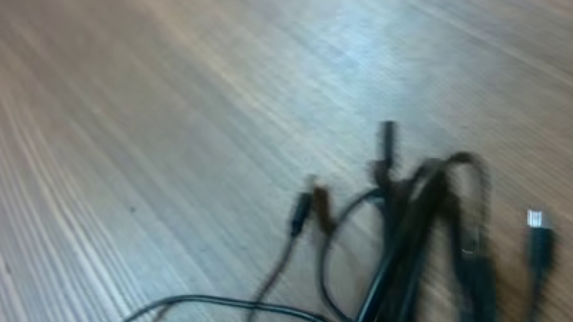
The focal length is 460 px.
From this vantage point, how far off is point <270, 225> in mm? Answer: Its depth is about 247 mm.
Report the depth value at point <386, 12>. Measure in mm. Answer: That's 246 mm.
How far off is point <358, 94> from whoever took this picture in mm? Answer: I'd say 242 mm.
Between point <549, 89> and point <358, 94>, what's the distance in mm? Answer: Somewhere around 89 mm.
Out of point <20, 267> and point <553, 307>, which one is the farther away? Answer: Point <20, 267>, by depth.
